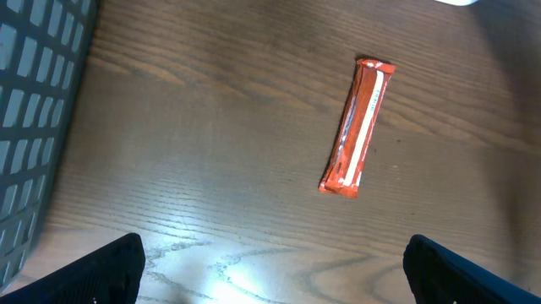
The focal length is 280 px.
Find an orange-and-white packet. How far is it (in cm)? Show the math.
Location: (341, 181)
Edges: (337, 192), (377, 60)
Size in the image = √((377 - 337)² + (192 - 60)²) = 138 px
True size ≈ 17.8 cm
Depth = focal length × true size / size in the image = 280 × 17.8 / 138 = 36.1 cm
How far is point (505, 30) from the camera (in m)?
0.407
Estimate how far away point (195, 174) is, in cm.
32.9
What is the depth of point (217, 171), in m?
0.334
